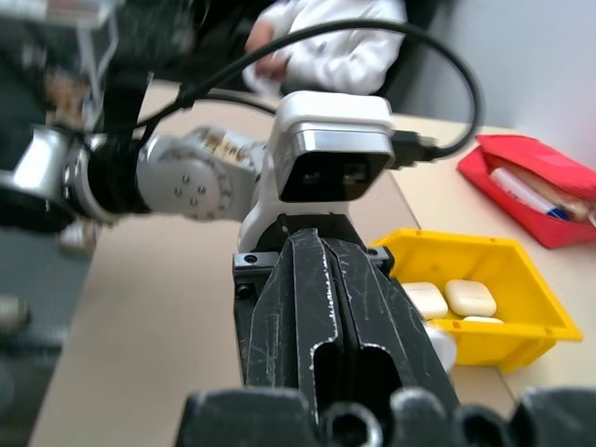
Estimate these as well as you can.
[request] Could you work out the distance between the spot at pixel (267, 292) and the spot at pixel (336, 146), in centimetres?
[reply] 7.6 cm
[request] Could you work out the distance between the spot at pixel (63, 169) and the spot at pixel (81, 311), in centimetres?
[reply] 12.3 cm
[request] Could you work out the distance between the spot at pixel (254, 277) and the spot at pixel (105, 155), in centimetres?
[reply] 16.9 cm
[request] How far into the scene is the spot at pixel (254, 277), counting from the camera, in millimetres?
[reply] 140 mm
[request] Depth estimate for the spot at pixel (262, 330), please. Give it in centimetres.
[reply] 6.3 cm
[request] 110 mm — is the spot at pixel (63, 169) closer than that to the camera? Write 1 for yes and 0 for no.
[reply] 0
